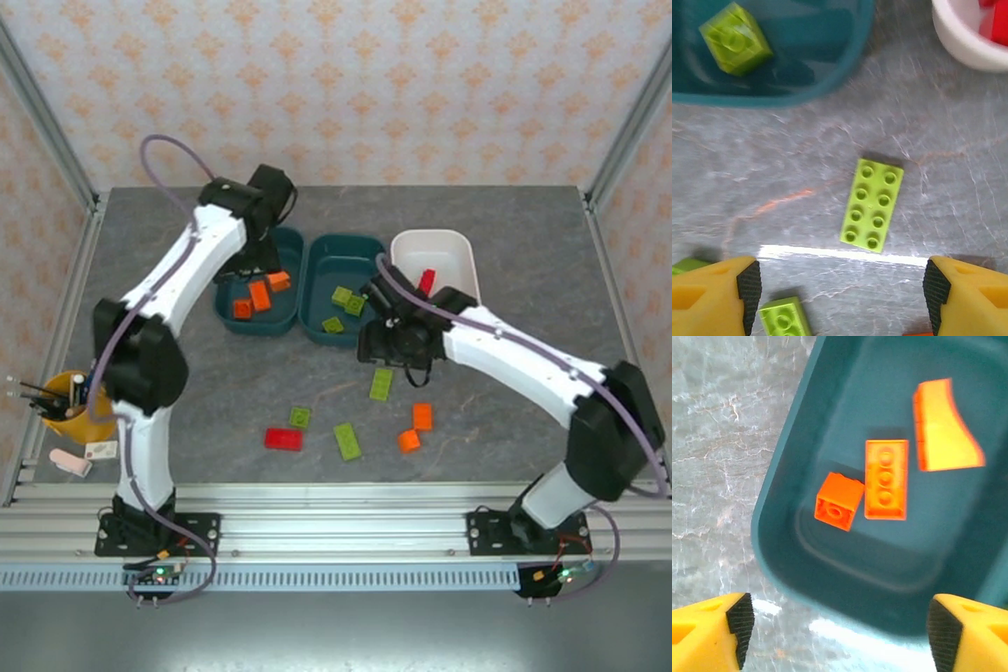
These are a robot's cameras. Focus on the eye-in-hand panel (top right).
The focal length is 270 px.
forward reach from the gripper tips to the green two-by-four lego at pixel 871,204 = 3.6 inches
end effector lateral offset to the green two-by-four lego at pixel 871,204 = right: 0.8 inches
